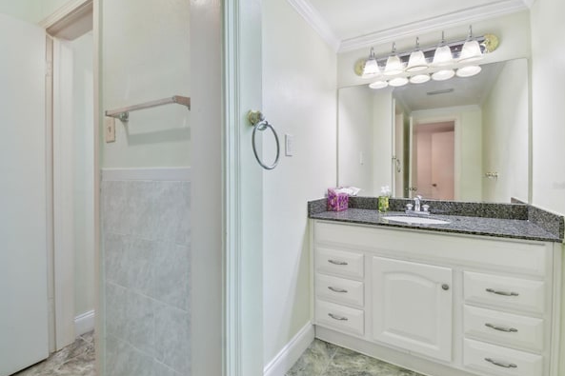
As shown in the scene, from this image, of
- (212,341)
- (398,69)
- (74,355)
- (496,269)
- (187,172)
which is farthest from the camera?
(398,69)

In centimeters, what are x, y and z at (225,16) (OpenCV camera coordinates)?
(-14, -42, 67)

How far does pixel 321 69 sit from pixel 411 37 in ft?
2.26

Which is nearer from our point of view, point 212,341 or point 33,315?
point 212,341

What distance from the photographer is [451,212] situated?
1.90 meters

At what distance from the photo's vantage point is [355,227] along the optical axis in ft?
5.56

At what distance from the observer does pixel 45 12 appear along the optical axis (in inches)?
61.9

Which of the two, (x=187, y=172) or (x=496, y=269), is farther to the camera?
(x=496, y=269)

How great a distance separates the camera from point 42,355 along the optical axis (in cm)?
159

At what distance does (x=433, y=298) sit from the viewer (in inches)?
58.4

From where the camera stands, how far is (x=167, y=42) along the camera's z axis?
991 mm

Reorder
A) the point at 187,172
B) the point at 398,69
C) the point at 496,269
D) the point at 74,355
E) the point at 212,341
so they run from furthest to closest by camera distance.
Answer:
1. the point at 398,69
2. the point at 74,355
3. the point at 496,269
4. the point at 187,172
5. the point at 212,341

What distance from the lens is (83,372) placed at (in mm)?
1542

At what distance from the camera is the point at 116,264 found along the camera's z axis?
3.77ft

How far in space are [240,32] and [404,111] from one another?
5.91 ft

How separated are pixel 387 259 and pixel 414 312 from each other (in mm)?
314

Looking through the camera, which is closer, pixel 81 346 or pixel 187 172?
pixel 187 172

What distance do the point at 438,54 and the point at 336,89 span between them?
73 centimetres

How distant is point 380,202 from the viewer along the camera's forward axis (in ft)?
6.82

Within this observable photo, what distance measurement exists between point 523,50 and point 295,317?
2.14 metres

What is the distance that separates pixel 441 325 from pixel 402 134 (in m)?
1.34

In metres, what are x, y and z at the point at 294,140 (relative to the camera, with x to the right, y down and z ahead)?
(0.07, -0.29, 1.66)

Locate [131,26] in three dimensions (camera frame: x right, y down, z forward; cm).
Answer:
(-61, -65, 110)
